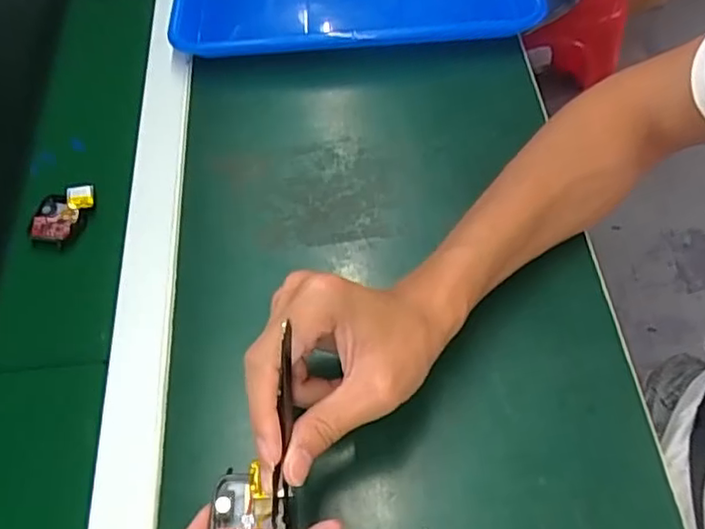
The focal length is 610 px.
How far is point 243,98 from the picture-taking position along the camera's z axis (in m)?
0.542

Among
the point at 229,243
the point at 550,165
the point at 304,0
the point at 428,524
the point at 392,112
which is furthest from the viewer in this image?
the point at 304,0

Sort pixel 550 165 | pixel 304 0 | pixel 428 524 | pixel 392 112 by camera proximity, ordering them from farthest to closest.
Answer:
pixel 304 0 > pixel 392 112 > pixel 550 165 > pixel 428 524

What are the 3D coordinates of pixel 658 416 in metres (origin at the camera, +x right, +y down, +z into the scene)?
(0.266, 0.132, 0.542)

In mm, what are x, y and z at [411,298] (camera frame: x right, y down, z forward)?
(33, 19, 346)

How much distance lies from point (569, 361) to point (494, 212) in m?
0.106

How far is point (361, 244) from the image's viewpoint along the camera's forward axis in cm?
45.1

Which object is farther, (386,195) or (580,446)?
(386,195)

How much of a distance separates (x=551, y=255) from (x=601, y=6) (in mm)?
806

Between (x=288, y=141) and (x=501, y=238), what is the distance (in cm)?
20.7

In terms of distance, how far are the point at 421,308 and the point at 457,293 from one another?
28 millimetres

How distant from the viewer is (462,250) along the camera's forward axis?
370 millimetres

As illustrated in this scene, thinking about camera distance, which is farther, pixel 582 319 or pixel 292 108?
pixel 292 108

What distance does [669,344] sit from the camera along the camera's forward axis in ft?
3.823

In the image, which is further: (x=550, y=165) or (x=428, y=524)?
(x=550, y=165)

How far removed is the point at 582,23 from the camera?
106.2 centimetres

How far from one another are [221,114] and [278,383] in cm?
30.8

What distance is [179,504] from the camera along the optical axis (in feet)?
1.203

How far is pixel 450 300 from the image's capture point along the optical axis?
1.159 ft

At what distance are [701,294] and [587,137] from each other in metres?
0.910

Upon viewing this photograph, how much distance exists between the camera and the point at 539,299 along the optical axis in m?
0.411

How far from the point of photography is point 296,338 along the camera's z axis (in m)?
0.298

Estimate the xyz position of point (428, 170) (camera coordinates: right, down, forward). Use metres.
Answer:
(0.059, -0.074, 0.482)
